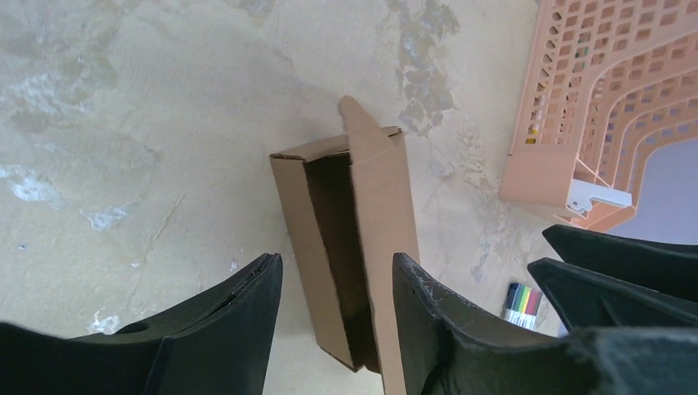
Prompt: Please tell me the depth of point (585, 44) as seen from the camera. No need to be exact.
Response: 45 cm

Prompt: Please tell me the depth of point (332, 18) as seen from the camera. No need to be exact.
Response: 29 cm

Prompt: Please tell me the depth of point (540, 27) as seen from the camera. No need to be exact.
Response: 50 cm

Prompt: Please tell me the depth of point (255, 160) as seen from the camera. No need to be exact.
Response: 26 cm

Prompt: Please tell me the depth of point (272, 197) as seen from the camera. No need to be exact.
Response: 28 cm

